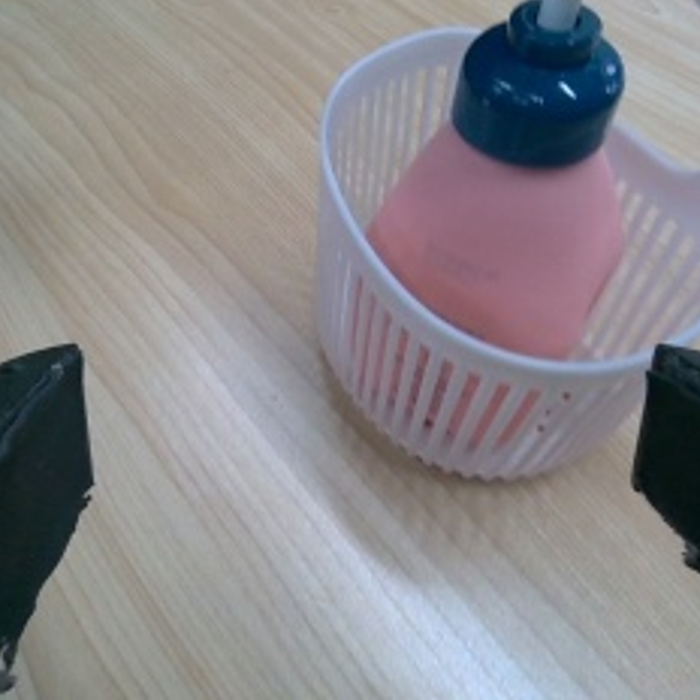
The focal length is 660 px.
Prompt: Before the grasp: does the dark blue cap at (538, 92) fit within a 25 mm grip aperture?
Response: No

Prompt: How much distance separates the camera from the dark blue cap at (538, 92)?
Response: 0.146 m

